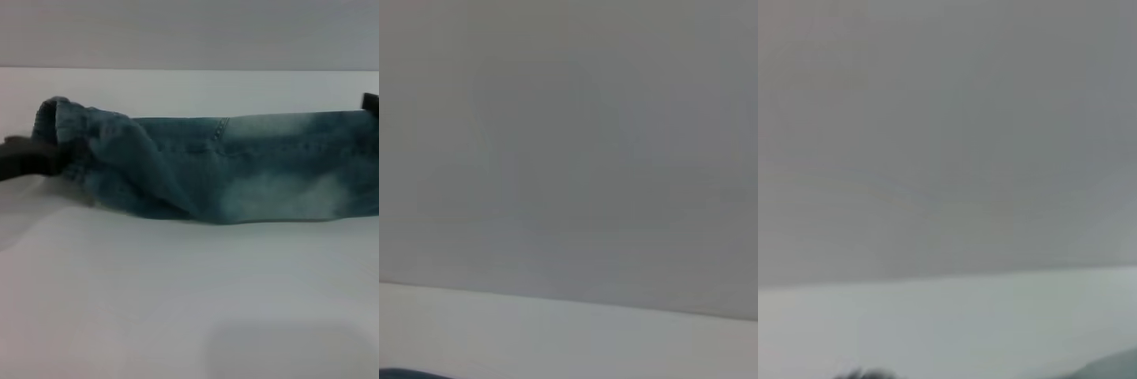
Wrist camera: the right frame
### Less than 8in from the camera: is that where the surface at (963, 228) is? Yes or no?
no

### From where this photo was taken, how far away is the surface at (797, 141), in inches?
13.7in, roughly.

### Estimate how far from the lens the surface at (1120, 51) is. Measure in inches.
18.5in.

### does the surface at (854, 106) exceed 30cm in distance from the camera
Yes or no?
yes

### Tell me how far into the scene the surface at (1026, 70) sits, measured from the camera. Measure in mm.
Around 421mm.

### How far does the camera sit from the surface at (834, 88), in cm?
Around 34.6cm.

